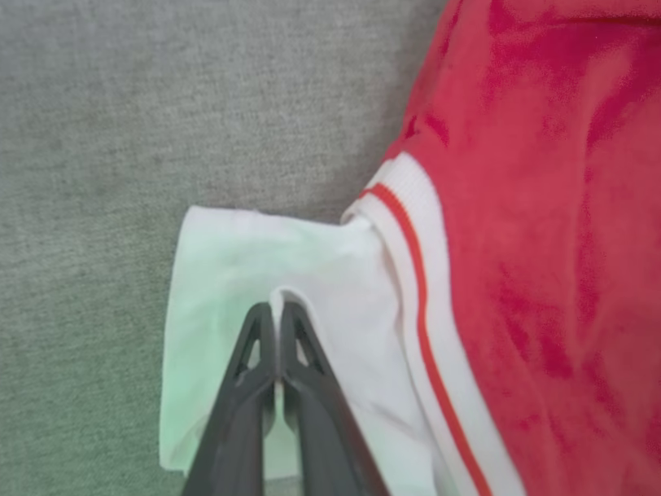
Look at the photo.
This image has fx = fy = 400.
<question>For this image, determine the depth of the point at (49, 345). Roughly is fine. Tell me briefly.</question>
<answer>About 0.09 m.</answer>
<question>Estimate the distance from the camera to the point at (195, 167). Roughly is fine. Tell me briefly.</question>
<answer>It's roughly 0.10 m from the lens.</answer>
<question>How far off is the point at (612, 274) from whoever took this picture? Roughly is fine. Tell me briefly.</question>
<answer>Roughly 0.12 m from the viewpoint.</answer>
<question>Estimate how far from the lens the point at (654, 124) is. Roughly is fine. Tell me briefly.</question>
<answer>The depth is 0.13 m.</answer>
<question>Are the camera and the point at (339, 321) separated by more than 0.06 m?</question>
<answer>Yes</answer>
